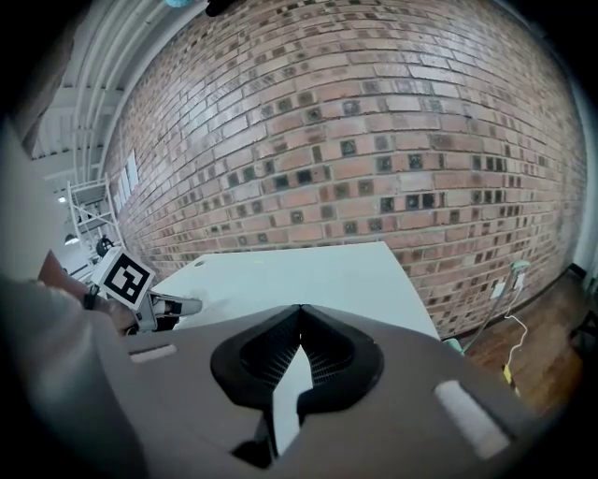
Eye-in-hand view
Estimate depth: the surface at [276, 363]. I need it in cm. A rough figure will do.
7 centimetres or so.
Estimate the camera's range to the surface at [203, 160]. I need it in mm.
Somewhere near 474 millimetres.
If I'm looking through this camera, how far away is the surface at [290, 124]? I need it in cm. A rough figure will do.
Estimated at 36 centimetres.
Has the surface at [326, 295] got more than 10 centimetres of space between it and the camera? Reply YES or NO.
YES
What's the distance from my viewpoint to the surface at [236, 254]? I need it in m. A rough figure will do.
The surface at [236, 254] sits about 0.56 metres away.
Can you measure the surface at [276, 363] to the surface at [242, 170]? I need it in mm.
The distance is about 528 millimetres.
